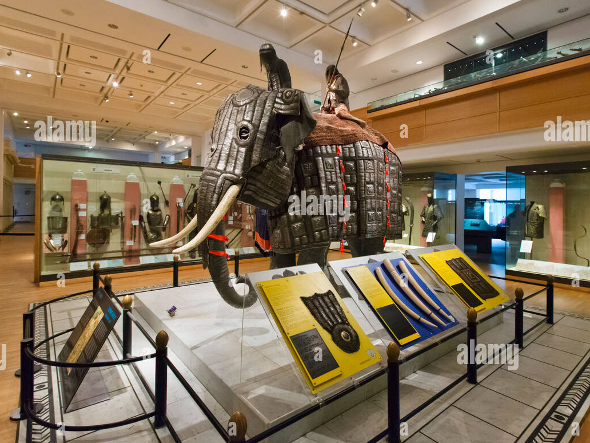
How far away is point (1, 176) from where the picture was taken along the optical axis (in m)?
11.6

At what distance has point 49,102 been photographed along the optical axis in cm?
1051

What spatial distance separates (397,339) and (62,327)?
324 centimetres

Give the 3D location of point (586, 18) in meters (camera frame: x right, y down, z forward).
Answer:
(5.01, -3.47, 5.51)

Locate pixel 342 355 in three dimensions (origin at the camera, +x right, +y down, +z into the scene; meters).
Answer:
(0.25, 0.70, 1.71)

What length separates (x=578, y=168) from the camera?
197 inches

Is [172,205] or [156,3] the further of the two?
[172,205]

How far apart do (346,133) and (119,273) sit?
5226 millimetres

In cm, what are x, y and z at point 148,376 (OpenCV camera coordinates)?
(-97, 104, 230)

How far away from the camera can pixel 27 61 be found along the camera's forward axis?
26.5ft

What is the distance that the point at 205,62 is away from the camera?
742 cm

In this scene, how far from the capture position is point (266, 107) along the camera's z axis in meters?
2.05

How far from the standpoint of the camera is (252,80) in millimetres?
8507

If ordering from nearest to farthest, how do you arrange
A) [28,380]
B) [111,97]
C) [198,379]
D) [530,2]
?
[28,380] → [198,379] → [530,2] → [111,97]

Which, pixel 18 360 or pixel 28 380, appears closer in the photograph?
pixel 28 380

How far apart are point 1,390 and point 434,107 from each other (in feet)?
23.1

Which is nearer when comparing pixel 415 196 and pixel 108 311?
pixel 108 311

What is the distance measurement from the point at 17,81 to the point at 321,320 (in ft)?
35.6

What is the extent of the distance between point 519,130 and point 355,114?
370cm

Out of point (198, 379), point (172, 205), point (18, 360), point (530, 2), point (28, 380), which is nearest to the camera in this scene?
point (28, 380)

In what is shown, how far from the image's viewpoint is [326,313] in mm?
1839

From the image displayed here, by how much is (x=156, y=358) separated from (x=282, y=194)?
1113 mm

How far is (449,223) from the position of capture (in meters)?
7.57
